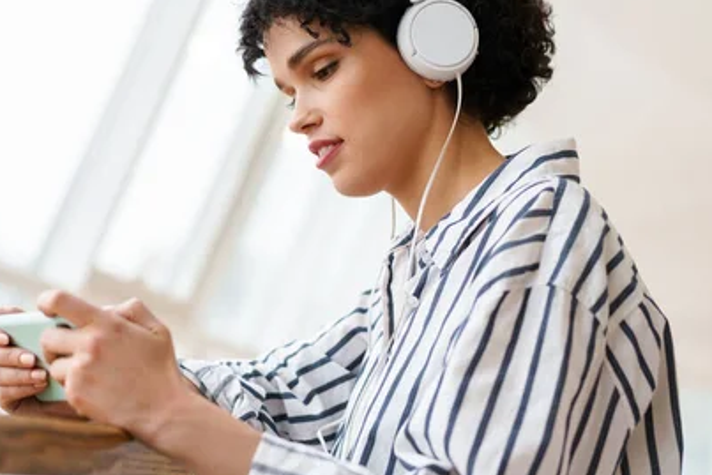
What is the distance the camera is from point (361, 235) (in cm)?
807

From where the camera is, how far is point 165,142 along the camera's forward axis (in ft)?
15.8

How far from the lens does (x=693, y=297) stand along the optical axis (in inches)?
425

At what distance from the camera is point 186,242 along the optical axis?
5.40m

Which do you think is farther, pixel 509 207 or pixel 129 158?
pixel 129 158

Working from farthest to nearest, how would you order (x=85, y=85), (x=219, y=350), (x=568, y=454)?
(x=219, y=350)
(x=85, y=85)
(x=568, y=454)

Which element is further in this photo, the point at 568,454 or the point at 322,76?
the point at 322,76

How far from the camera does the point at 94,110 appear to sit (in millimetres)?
4154

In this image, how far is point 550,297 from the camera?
990 mm

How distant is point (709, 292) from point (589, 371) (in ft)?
32.9

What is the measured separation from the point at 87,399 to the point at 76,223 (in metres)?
3.41

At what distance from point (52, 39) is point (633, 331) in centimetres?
295

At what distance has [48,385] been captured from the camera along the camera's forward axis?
1022mm

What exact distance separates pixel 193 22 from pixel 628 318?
3317mm

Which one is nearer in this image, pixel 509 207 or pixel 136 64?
pixel 509 207

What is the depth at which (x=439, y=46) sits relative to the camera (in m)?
1.29

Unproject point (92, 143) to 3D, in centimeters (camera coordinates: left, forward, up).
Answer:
(93, 418, 33)

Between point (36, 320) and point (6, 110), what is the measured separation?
2.73 meters

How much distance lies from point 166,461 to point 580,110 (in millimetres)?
6335

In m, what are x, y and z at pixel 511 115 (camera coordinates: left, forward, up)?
(-0.20, 1.48, 0.15)

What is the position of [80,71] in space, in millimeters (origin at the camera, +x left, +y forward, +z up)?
(921, 3955, 556)

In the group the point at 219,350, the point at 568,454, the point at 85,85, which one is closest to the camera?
the point at 568,454

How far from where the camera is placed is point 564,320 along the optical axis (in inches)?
38.4
